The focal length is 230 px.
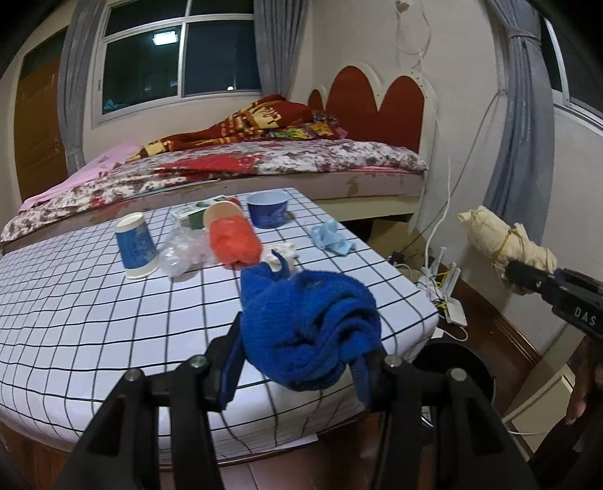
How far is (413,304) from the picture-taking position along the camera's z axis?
0.244 metres

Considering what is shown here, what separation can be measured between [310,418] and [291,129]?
1.470 metres

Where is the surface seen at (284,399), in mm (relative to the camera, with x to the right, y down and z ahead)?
(-8, 122, 172)

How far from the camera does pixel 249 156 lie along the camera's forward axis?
0.666 m

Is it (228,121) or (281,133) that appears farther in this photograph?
(228,121)

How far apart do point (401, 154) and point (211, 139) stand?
3.776 feet

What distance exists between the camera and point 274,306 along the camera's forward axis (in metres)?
0.081

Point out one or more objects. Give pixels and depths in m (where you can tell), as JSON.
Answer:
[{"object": "light blue scrap", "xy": [331, 239], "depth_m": 0.323}, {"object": "checked table", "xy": [75, 320]}, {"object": "black bin", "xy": [452, 358], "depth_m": 0.418}, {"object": "blue bowl", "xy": [268, 213], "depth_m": 0.396}, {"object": "blue paper cup", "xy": [136, 245], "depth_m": 0.274}, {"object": "bed", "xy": [263, 162], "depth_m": 0.656}]

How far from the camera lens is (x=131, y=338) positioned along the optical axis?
0.199m

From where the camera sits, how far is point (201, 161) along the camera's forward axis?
0.621 m

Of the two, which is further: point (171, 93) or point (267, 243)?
point (171, 93)

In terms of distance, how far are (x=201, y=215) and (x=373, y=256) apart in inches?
12.49

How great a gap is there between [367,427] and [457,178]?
3.307 feet

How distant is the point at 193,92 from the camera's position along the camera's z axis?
150.1 centimetres

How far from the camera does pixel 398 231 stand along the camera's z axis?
1048mm

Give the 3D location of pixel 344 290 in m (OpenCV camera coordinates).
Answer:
(0.019, 0.012, 0.082)

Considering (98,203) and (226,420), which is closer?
(226,420)

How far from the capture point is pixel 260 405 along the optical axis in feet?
0.541
